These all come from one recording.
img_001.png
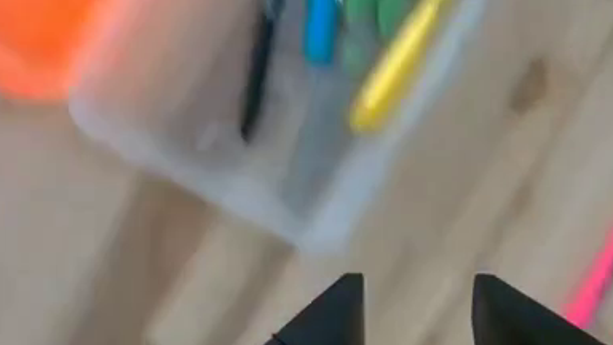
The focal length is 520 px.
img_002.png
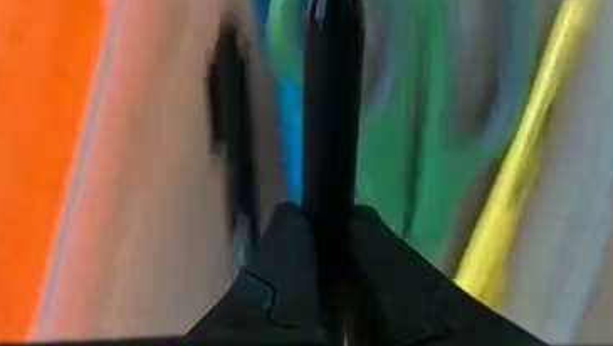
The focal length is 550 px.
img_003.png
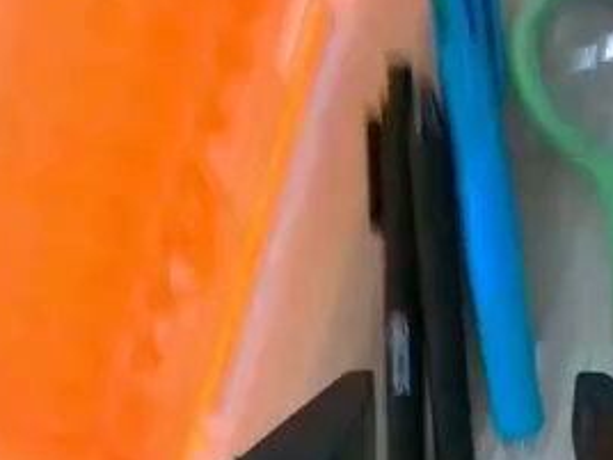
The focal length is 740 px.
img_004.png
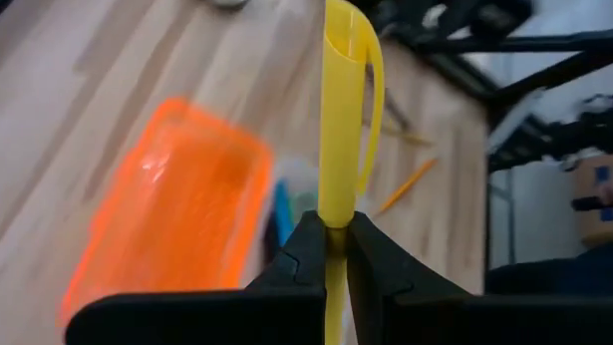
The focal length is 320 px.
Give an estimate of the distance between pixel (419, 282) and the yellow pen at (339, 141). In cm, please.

4.4

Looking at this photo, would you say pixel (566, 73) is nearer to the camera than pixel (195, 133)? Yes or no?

no

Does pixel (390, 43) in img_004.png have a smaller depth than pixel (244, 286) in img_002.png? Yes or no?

no

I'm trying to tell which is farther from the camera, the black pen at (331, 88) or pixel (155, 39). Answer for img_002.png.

pixel (155, 39)

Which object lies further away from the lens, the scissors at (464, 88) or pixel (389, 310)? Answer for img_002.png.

scissors at (464, 88)

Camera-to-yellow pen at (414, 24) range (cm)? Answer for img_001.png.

26.5

